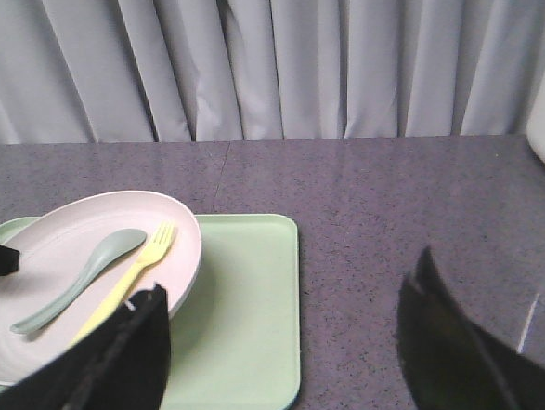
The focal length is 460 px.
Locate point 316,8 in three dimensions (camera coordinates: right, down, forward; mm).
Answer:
(63, -283, 659)

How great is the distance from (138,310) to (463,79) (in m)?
0.725

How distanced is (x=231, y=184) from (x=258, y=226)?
0.117 meters

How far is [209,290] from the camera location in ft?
1.573

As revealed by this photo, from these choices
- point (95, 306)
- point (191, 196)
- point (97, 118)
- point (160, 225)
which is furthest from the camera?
point (97, 118)

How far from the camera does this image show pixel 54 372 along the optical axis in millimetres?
78

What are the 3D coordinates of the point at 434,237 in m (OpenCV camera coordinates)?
(0.192, 0.038, 0.545)

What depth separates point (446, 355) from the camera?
87 millimetres

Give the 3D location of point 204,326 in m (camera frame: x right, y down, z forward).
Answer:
(-0.065, 0.117, 0.443)

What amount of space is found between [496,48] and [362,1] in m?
0.208

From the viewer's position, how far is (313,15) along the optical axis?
0.665 meters

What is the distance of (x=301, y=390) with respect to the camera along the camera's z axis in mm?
389

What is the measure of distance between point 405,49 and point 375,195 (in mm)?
237

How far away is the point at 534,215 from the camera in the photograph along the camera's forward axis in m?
0.572

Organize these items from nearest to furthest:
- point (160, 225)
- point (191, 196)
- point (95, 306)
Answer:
point (95, 306)
point (160, 225)
point (191, 196)

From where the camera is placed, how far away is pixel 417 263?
0.490 metres

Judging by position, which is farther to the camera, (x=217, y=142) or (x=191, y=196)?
(x=217, y=142)

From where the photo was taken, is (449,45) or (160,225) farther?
(449,45)

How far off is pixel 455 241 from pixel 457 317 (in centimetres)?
48.0

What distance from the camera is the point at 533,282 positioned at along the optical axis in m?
0.480

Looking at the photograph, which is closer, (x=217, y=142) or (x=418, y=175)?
(x=418, y=175)

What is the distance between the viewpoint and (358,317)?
1.477 ft

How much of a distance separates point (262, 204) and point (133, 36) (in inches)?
12.67
